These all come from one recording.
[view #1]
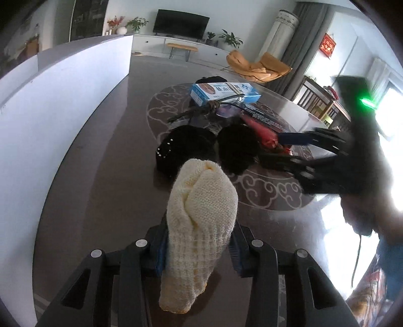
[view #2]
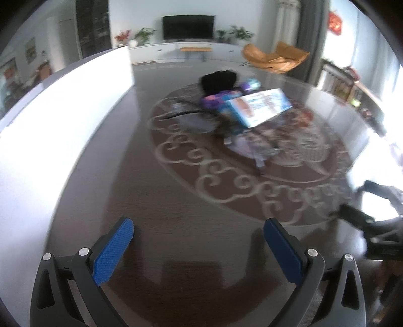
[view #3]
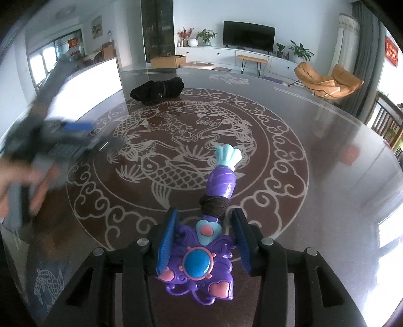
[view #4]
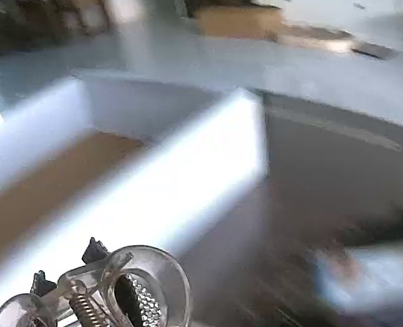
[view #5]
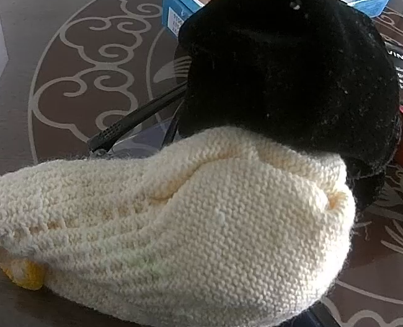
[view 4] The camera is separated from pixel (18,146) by 51.2 cm.
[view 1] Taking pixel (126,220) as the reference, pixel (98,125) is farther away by 5.2 cm.
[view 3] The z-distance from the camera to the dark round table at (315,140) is 18.2 cm.
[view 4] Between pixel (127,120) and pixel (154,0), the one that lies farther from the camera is pixel (154,0).
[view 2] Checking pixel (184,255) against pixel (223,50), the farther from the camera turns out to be pixel (223,50).
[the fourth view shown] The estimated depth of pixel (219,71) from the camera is 232.4 cm.
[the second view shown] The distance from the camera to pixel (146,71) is 33.6 cm.
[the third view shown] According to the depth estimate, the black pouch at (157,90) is 21.0 cm from the camera.
